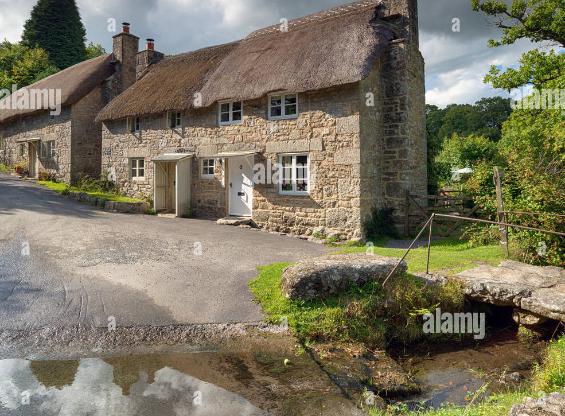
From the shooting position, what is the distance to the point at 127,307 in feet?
18.6

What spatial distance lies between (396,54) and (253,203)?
692 centimetres

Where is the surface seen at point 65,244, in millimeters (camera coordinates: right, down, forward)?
(-5201, 874, 8885)

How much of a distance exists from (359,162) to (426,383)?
7136 millimetres

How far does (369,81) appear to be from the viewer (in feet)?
37.8

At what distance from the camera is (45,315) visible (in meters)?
5.34

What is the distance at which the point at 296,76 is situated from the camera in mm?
11831

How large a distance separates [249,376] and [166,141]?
13014 mm

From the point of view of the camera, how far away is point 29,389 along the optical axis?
371cm

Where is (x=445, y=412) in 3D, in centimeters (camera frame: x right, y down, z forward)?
(153, 190, 346)

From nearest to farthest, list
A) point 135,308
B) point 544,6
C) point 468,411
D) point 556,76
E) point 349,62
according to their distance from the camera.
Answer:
point 468,411 → point 135,308 → point 349,62 → point 544,6 → point 556,76

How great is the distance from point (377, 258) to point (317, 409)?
3437 mm

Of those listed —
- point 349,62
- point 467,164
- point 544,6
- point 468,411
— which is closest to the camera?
point 468,411

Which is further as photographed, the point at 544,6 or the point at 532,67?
the point at 532,67

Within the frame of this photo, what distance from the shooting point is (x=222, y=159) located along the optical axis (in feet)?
44.9

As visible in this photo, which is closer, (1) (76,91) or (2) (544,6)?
(2) (544,6)

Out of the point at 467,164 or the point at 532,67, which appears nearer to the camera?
the point at 532,67

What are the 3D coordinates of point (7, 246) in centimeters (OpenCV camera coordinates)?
(-628, 87, 846)

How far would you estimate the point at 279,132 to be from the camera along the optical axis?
1233 cm

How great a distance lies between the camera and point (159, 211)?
605 inches

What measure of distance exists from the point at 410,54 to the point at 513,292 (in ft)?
30.0

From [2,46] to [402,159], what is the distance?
49230 mm

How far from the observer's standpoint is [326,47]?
12.1 metres
